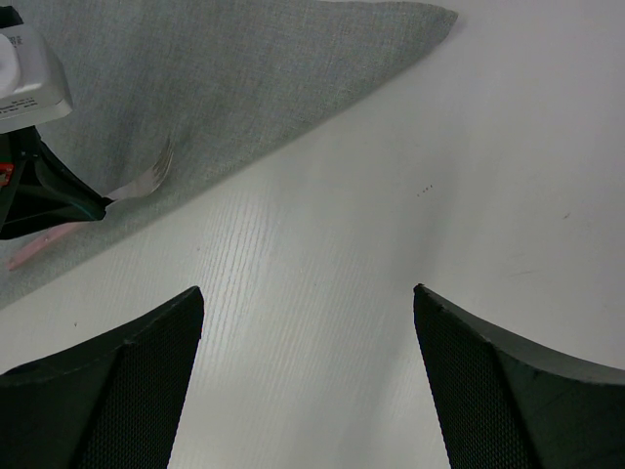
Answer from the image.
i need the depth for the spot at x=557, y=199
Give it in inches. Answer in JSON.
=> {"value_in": 11.4}
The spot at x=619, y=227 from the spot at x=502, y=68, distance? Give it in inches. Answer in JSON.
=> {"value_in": 5.9}
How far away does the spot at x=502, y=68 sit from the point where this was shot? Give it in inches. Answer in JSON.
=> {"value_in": 11.6}
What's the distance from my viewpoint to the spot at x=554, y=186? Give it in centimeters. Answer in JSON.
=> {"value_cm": 29.0}
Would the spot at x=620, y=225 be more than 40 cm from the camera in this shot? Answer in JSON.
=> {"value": false}
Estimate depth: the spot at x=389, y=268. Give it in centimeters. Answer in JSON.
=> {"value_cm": 31.2}
